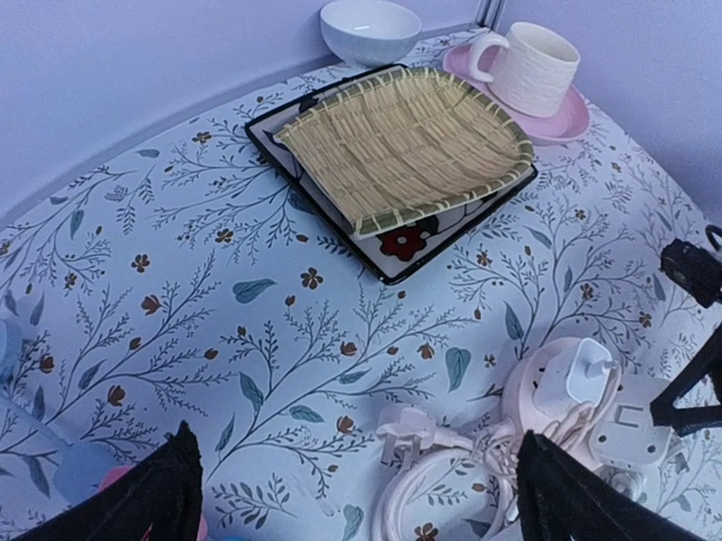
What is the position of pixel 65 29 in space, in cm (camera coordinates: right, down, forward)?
(-25.8, -20.8, 22.7)

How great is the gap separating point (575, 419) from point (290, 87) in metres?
0.42

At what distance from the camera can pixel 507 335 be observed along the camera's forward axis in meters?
0.28

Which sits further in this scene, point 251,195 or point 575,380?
point 251,195

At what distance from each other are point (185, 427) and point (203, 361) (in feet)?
0.16

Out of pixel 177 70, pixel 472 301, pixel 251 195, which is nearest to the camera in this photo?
pixel 472 301

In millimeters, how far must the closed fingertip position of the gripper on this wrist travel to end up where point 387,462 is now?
157

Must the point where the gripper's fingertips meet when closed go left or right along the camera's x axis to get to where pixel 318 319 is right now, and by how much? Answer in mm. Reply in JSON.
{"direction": "left", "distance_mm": 28}

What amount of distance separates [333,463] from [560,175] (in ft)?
1.18

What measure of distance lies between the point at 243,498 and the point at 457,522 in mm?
141

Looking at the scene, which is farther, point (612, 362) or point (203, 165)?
point (203, 165)

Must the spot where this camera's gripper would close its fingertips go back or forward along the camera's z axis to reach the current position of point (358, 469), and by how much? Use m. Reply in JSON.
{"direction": "forward", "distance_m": 0.132}

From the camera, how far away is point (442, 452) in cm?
22.2

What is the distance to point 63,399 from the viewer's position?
0.718 feet

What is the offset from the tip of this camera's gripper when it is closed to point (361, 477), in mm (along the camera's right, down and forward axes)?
(2, 85, 129)

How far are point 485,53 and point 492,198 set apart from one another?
0.725 ft

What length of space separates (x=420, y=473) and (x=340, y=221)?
0.621 ft

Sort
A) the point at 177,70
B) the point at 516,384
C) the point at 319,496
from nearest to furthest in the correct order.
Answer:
1. the point at 319,496
2. the point at 516,384
3. the point at 177,70

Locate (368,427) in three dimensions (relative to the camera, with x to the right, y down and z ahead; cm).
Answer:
(0.7, 10.7, 23.9)

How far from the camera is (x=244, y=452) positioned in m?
0.22

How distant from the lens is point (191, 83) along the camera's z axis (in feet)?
1.21

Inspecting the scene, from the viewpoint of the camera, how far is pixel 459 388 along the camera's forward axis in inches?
10.12

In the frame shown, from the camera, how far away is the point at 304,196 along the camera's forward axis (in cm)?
30.3

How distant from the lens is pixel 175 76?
347mm

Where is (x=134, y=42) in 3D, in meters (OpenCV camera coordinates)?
(-0.215, -0.216, 0.285)

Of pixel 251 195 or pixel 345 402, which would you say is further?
pixel 251 195

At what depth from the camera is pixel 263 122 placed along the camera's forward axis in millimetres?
340
